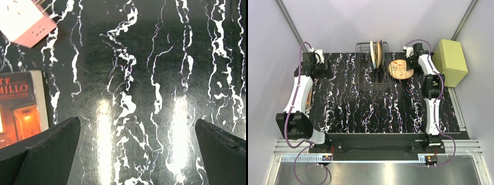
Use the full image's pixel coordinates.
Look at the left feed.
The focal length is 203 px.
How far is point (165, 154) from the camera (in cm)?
36.1
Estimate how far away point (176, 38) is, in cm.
34.7
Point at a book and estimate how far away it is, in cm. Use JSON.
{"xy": [5, 110], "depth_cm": 32.8}
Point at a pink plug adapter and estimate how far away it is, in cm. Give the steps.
Position in the image: (21, 14)
Edges: (2, 33), (36, 2)
Size in pixels = √((36 - 2)² + (33 - 2)²) = 46 px
Actual size ≈ 6.4 cm
Distance from the camera = focal length × actual size / size in pixels = 203 × 6.4 / 46 = 28.2 cm
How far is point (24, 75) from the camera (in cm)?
32.2
